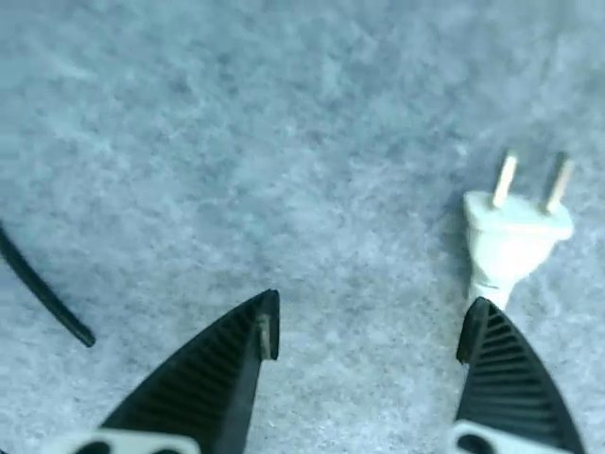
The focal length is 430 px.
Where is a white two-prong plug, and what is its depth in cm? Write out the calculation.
Pixel: (514, 236)
Edge pixels: (466, 230), (573, 229)
Apparent size = sqrt((573 - 466)^2 + (230 - 229)^2) = 107 px
Physical size ≈ 2.7 cm
Distance from the camera = focal length * physical size / apparent size = 430 * 2.7 / 107 = 10.9 cm
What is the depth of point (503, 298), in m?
0.12
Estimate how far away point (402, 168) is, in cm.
10.6
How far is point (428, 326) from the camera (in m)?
0.13
